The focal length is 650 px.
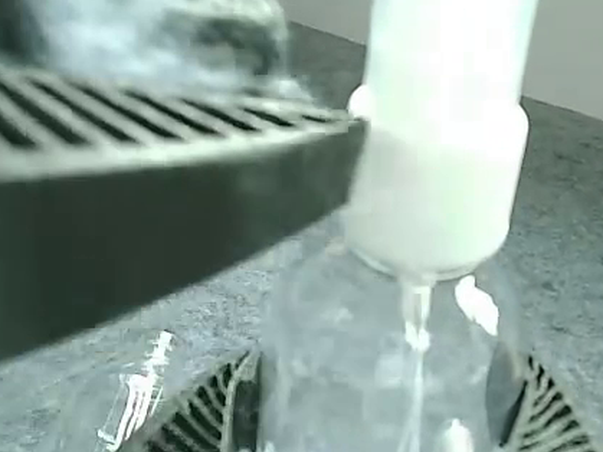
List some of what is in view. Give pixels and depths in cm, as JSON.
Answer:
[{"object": "bottle", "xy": [377, 444], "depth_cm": 10.9}]

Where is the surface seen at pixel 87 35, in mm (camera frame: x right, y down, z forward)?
(-28, -25, 91)

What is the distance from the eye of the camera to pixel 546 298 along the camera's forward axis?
0.975 feet

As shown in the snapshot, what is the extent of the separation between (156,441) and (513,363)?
0.061m

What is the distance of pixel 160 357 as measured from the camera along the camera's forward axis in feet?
0.861

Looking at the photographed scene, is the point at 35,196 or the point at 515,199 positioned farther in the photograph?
the point at 515,199

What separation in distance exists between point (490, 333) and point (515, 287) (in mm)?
210

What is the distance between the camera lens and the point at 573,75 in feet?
1.477

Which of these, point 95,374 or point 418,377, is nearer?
point 418,377

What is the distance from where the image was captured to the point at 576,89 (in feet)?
1.486

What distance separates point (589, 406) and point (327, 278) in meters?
0.192

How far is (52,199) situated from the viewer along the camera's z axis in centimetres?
5.6

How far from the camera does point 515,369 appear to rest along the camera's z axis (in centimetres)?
11.2

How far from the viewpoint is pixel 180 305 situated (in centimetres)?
28.5

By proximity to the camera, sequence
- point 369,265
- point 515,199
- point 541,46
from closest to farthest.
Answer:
point 369,265 < point 515,199 < point 541,46

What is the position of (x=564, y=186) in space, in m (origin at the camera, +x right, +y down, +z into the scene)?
(0.155, -0.023, 0.371)

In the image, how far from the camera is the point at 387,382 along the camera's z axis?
10.3 centimetres
